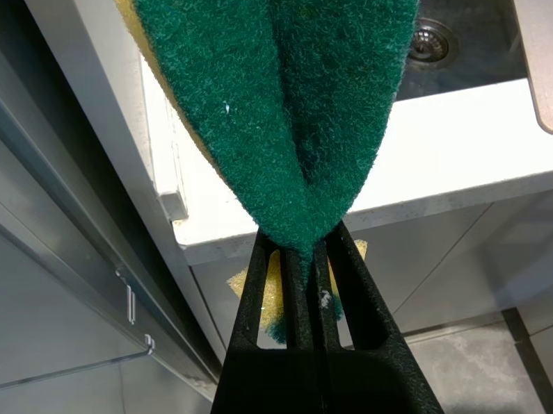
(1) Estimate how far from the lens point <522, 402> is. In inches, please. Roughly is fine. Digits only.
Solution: 43
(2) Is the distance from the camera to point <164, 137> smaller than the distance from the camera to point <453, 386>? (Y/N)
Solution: Y.
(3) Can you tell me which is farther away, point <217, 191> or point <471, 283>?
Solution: point <471, 283>
